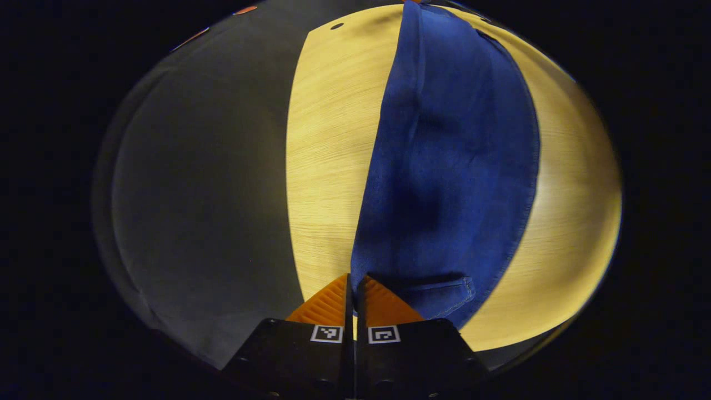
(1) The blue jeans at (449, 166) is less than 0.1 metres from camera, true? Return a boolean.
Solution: false
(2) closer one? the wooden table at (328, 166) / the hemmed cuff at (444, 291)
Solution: the hemmed cuff
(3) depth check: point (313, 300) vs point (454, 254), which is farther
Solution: point (454, 254)
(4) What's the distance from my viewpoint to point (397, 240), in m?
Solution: 0.159 metres
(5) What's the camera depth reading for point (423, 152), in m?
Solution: 0.144 metres
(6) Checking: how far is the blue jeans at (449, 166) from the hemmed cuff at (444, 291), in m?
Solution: 0.136 metres
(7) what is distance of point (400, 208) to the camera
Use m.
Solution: 0.157 metres
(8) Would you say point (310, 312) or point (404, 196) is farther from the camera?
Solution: point (404, 196)
